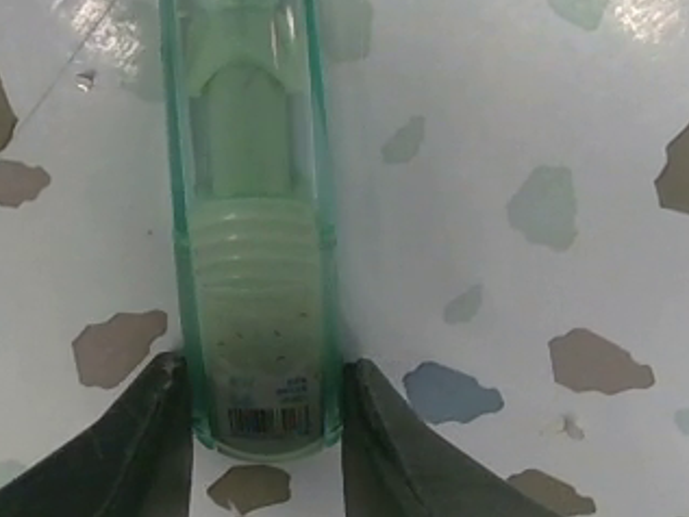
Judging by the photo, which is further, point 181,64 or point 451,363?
point 451,363

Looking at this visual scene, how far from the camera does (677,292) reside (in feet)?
0.489

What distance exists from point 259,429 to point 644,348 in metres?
0.069

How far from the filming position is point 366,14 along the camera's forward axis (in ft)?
0.409

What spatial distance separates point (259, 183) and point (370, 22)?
0.028 meters

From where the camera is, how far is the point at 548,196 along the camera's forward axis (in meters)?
0.139

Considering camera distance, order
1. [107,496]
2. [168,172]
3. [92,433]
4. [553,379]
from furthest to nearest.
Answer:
1. [553,379]
2. [168,172]
3. [92,433]
4. [107,496]

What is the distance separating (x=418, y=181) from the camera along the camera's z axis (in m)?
0.137

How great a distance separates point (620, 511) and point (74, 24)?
0.134 m

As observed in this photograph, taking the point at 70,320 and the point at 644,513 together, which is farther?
the point at 644,513

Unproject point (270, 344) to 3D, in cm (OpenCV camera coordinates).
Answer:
(-1.2, 1.4, 13.6)

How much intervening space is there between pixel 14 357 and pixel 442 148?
82 mm

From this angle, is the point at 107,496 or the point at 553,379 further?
the point at 553,379

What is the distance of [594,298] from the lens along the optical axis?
14.8 centimetres

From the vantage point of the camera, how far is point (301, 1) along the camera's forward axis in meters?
0.120

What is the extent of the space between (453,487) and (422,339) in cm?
6.2

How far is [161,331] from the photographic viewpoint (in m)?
0.146

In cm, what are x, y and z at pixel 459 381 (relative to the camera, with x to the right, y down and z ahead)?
(2.0, 2.2, 15.5)

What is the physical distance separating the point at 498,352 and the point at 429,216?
0.030 meters

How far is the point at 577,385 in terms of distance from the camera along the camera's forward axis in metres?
0.156

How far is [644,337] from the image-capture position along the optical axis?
153 mm

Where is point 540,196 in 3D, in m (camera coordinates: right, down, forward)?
(0.031, -0.010, 0.139)

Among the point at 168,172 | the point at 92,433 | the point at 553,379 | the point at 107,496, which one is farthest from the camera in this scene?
the point at 553,379
